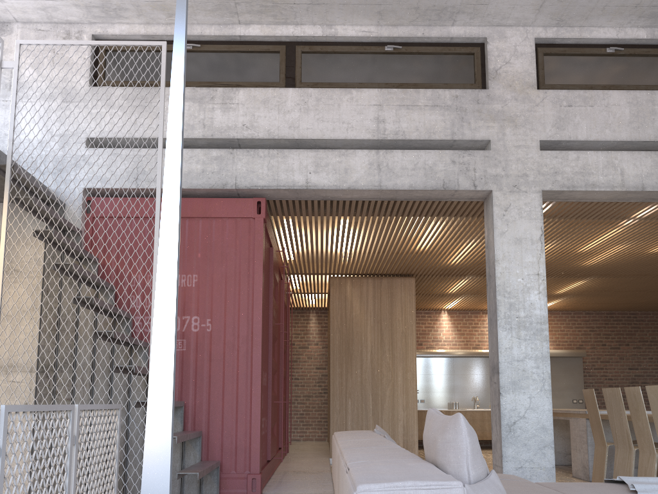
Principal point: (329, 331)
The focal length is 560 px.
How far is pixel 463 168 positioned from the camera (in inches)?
236

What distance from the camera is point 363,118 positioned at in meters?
6.05

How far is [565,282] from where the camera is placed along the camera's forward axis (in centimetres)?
1053

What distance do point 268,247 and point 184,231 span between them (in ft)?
3.73

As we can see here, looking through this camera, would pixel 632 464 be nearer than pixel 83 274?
No

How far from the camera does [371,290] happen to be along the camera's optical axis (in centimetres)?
980

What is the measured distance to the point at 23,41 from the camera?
16.6ft

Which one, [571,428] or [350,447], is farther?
[571,428]

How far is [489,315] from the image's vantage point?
19.8 feet

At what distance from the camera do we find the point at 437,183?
19.6 feet

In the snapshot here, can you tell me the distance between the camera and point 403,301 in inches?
385

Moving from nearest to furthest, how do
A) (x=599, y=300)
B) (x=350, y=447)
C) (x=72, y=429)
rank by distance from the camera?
(x=350, y=447) → (x=72, y=429) → (x=599, y=300)

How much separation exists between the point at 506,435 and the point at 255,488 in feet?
8.43

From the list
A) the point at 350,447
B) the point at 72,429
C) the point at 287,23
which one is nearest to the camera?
the point at 350,447

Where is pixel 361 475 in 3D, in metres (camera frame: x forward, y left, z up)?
(1.81, -0.10, -0.46)

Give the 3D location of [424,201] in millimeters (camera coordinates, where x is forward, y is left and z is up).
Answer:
(6320, -1070, 1460)

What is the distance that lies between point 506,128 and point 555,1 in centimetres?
131

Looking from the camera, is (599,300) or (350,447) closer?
(350,447)

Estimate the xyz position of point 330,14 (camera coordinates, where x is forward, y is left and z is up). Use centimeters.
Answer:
(601, -2, 338)

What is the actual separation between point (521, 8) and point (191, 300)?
15.2 ft

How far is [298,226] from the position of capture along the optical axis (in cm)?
722

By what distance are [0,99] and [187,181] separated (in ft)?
7.24

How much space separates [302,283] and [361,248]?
266 centimetres
